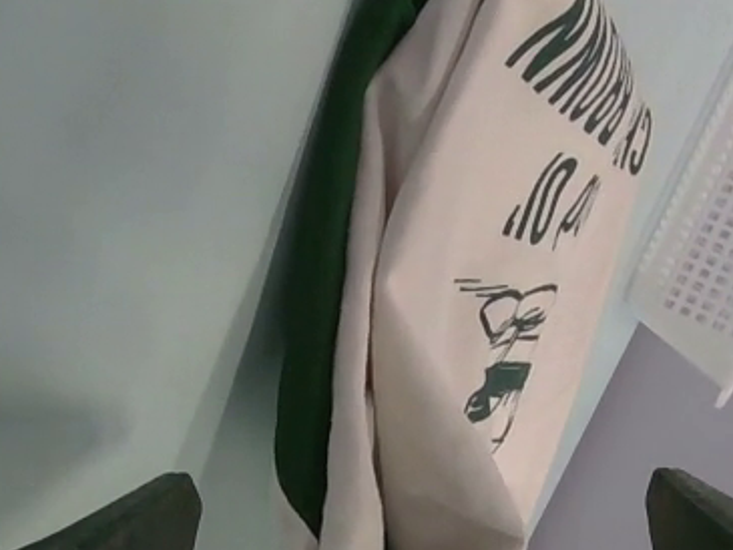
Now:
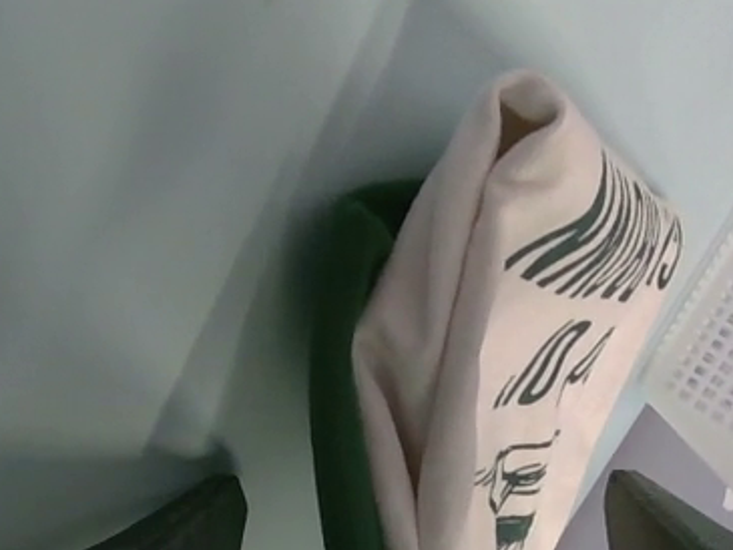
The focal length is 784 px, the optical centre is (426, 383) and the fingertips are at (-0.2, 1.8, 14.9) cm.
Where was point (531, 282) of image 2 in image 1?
[528, 84]
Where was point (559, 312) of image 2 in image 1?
[551, 128]
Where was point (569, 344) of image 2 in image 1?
[561, 183]
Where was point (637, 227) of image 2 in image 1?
[613, 55]
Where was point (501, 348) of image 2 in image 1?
[502, 154]
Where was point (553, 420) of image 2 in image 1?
[550, 266]
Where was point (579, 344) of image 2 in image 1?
[569, 185]
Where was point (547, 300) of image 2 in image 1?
[541, 108]
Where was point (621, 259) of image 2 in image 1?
[600, 85]
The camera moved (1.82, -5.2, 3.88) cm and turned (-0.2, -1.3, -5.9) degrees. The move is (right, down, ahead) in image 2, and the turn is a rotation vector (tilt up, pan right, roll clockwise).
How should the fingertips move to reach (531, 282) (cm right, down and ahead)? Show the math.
Same point in image 1: (528, 84)
Lens distortion: small
Corrected for the turn = (528, 84) rotated by (0.2, 1.3, 5.9) degrees = (577, 93)
Shift in y = 93 − 282 = -189 px
Pixels from centre = 93 − 383 = -290 px
Depth = (focal length × move down − pixels from centre × move ahead) ÷ shift = (784 × (-5.2) − (-290) × 3.88) ÷ (-189) = (-4076.8 − (-1125.2)) ÷ (-189) = -2951.6 ÷ (-189) = 15.6 cm
Right of the camera = (x − centre x) × depth ÷ focal length = (531 − 426) × 15.6 ÷ 784 = 2.1 cm
Down from the camera = (y − centre y) × depth ÷ focal length = (282 − 383) × 15.6 ÷ 784 = -2.0 cm
Offset = (right, down, depth) − fingertips = (2.1, -2.0, 15.6) − (-0.2, 1.8, 14.9) = (2.3, -3.8, 0.7) cm
If I closed now, would that point be between the fingertips? no
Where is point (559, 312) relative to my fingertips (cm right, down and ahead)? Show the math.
Same point in image 1: (551, 128)
Lens distortion: small
Corrected for the turn = (551, 128) rotated by (0.2, 1.3, 5.9) degrees = (595, 139)
Shift in y = 139 − 312 = -173 px
Pixels from centre = 139 − 383 = -244 px
Depth = (focal length × move down − pixels from centre × move ahead) ÷ shift = (784 × (-5.2) − (-244) × 3.88) ÷ (-173) = (-4076.8 − (-946.72)) ÷ (-173) = -3130.08 ÷ (-173) = 18.1 cm
Right of the camera = (x − centre x) × depth ÷ focal length = (559 − 426) × 18.1 ÷ 784 = 3.1 cm
Down from the camera = (y − centre y) × depth ÷ focal length = (312 − 383) × 18.1 ÷ 784 = -1.6 cm
Offset = (right, down, depth) − fingertips = (3.1, -1.6, 18.1) − (-0.2, 1.8, 14.9) = (3.3, -3.4, 3.2) cm
If I closed now, would that point be between the fingertips? no
